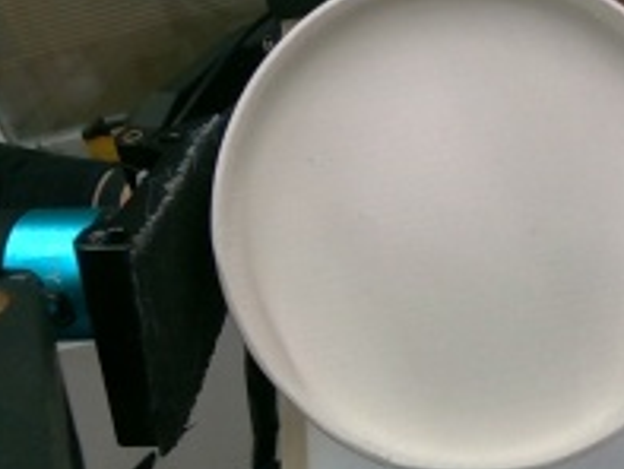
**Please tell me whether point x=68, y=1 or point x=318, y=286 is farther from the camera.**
Point x=68, y=1

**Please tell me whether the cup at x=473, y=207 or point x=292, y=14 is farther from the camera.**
Point x=292, y=14

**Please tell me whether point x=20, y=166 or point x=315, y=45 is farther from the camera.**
Point x=20, y=166

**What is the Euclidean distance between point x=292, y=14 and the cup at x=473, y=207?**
12.7 cm

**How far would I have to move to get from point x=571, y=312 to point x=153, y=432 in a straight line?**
5.3 cm

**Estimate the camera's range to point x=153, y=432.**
8.5 cm

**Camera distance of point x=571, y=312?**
8.3 cm

